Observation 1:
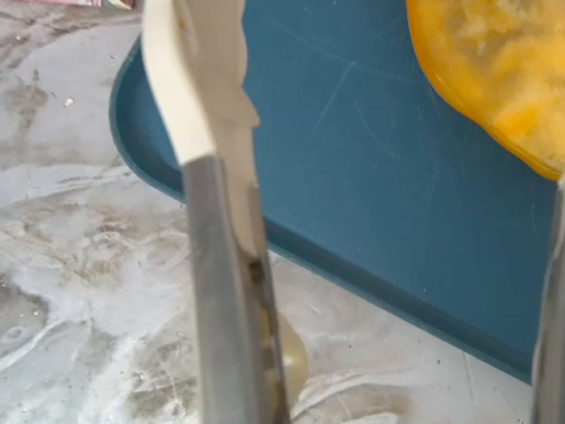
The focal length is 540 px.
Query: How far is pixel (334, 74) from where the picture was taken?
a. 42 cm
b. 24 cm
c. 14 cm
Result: b
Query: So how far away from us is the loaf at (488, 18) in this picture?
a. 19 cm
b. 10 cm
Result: a
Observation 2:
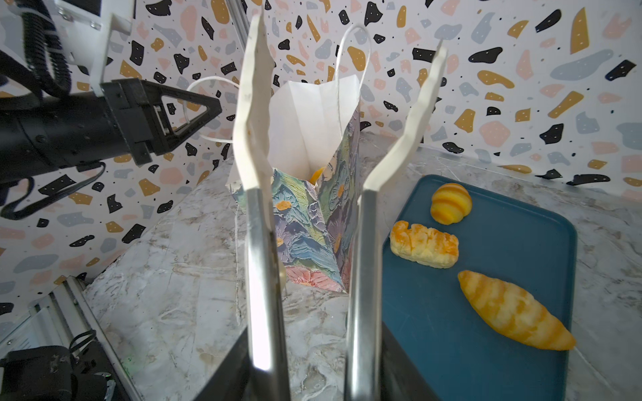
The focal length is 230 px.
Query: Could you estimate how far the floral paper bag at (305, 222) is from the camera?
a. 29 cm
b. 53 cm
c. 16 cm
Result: a
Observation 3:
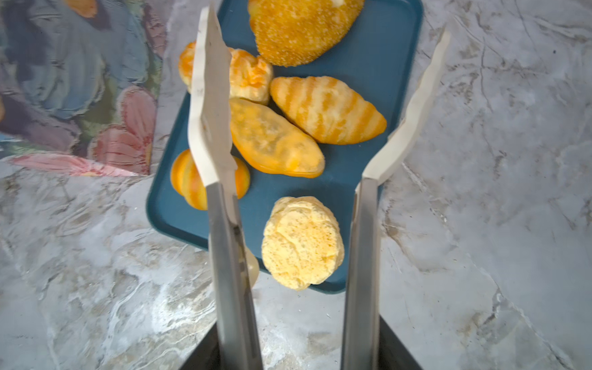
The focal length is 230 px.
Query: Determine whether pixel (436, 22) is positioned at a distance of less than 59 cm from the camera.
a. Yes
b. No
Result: a
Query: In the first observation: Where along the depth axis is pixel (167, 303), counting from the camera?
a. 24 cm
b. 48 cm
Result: a
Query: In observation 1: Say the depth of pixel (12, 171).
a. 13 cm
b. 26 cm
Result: b
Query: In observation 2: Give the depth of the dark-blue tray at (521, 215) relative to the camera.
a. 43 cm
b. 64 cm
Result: a
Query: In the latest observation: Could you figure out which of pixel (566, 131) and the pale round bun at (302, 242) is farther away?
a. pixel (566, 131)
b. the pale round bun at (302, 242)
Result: a
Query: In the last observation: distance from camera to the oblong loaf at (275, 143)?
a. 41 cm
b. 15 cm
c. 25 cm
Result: c
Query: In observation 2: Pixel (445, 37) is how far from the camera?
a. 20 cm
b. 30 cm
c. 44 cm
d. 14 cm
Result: c
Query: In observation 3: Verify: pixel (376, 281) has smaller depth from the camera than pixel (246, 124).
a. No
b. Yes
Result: b
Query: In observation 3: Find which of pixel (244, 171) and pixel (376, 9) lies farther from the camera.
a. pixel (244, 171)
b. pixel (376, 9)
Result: b
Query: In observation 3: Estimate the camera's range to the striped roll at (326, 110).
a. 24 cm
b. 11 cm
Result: a
